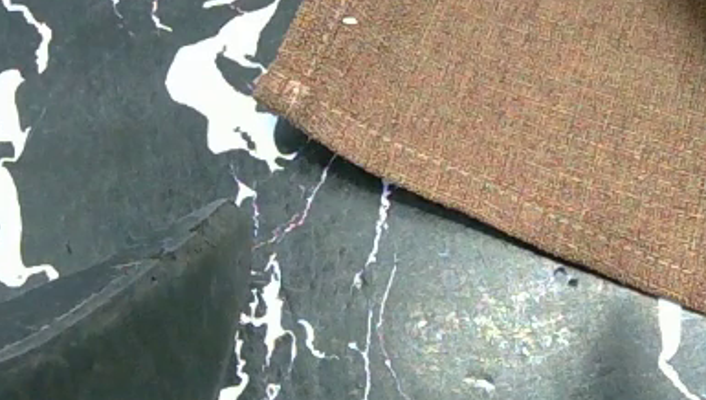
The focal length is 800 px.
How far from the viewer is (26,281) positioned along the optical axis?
0.619 ft

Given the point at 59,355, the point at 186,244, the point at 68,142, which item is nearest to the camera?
the point at 59,355

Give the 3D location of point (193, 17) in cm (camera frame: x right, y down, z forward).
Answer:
(-3.9, -4.6, 20.5)

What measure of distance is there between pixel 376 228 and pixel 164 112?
5.8 cm

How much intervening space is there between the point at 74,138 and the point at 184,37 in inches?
1.37

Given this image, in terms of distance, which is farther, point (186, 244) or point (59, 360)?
point (186, 244)

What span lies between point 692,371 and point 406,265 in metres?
0.069

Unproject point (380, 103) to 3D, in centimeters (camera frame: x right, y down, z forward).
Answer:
(0.7, -2.3, 19.0)

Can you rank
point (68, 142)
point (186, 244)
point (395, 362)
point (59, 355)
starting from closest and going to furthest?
point (59, 355), point (186, 244), point (395, 362), point (68, 142)

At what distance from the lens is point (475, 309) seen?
17.9 cm

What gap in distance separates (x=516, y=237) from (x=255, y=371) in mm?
64

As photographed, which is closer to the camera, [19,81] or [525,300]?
[525,300]

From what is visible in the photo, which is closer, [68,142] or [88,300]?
[88,300]

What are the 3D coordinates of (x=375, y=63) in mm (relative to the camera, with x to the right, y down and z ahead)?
(6, -33, 193)

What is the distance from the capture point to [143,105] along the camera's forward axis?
0.199m

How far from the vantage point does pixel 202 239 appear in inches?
5.24

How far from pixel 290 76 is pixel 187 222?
55mm

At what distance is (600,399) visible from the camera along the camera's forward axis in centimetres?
17.2

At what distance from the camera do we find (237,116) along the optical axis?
19.7 centimetres

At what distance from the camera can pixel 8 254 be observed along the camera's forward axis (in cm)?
19.1

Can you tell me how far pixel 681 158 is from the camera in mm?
185

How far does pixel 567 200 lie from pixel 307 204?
0.061 meters

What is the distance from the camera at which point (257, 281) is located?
0.185 m
